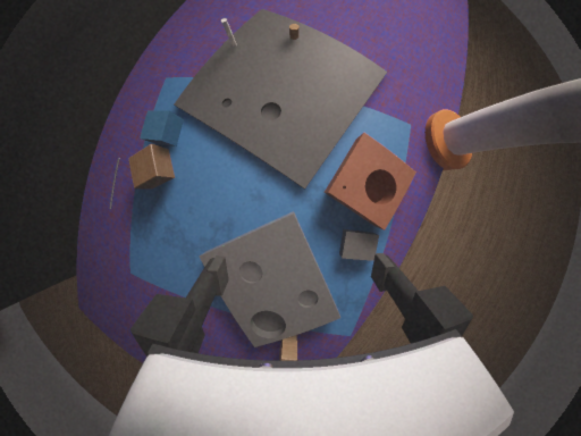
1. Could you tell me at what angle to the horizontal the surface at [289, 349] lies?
approximately 90°
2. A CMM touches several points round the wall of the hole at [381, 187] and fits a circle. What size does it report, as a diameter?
approximately 4.0 cm
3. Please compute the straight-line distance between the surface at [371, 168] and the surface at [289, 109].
approximately 12.0 cm
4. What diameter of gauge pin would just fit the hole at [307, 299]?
approximately 2.5 cm
